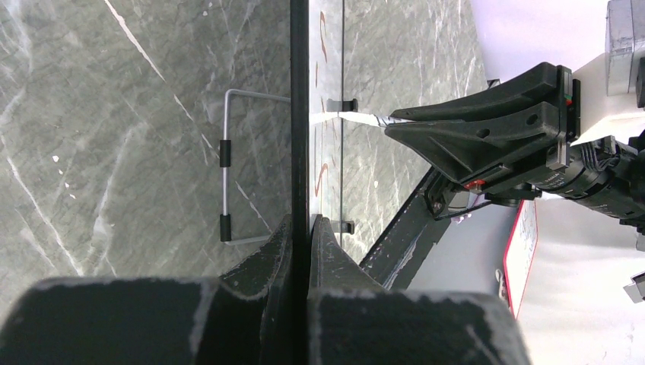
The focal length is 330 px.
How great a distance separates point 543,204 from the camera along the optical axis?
1054mm

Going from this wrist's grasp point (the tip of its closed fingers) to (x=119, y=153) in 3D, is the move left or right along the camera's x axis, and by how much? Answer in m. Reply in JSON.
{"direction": "left", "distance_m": 0.157}

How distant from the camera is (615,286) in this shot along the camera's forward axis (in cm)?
113.5

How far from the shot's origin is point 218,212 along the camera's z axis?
323 mm

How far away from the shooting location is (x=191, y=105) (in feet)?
0.973

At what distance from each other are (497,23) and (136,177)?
2.355 feet

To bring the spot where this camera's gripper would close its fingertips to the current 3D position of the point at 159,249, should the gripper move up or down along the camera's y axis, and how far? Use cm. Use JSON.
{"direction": "down", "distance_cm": 4.0}

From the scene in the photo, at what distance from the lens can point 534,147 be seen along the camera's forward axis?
22.0 cm

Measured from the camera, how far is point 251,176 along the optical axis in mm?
344

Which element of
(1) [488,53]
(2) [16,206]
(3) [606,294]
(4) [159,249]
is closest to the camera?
(2) [16,206]

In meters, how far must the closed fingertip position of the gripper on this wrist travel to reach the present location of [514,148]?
0.170

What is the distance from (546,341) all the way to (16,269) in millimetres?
1883

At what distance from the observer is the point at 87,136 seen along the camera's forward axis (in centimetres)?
24.7

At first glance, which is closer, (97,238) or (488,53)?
(97,238)

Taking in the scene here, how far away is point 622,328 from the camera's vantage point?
121.3 centimetres

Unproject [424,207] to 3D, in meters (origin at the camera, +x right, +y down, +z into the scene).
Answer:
(0.182, 0.041, 0.578)

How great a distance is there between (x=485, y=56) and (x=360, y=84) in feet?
1.402

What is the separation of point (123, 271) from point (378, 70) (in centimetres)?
39.2

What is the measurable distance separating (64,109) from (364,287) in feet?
0.877

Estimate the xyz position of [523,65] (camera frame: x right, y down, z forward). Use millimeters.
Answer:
(430, -254, 691)

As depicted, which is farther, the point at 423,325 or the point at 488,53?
the point at 488,53

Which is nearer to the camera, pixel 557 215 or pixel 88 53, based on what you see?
pixel 88 53

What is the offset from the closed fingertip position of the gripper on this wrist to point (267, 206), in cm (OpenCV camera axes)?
(-5.3, 0.7, 21.2)

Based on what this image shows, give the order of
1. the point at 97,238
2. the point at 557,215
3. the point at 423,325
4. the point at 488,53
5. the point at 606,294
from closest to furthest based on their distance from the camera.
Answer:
the point at 423,325 < the point at 97,238 < the point at 488,53 < the point at 557,215 < the point at 606,294

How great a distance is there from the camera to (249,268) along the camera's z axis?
0.085m

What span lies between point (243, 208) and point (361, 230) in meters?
0.194

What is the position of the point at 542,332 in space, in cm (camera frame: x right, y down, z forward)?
(100.8, 67.6, 148.0)
